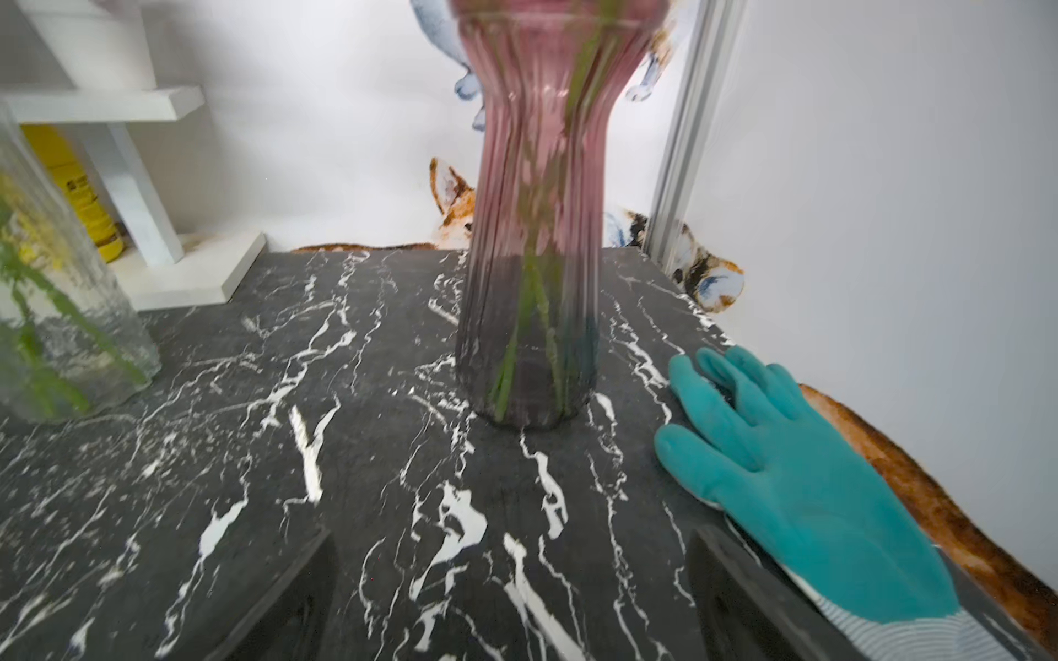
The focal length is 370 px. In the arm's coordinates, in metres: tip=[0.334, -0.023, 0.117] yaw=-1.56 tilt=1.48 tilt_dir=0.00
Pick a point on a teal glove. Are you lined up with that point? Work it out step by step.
Teal glove: pixel (801, 487)
Where the gripper would land if lowered vertically: below the picture
Offset right in the picture: about 0.165 m
Offset up in the picture: about 0.082 m
Picture right, in the arm's axes = (cos(yaw), sin(yaw)) = (cos(-1.56), sin(-1.56)) = (0.011, -1.000)
Picture up, in the arm's axes = (-sin(yaw), cos(yaw)) = (1.000, 0.011)
Move = offset right * picture right + offset up * picture up = 0.165 * (0.011, -1.000) + 0.082 * (1.000, 0.011) = (0.084, -0.164) m
Goal = tip + move = (0.334, -0.023) + (0.084, -0.164) = (0.418, -0.187) m
Length of the move = sqrt(0.084^2 + (-0.164)^2) = 0.184 m
Lined up (within 0.02 m)? 0.184 >= 0.02, so no
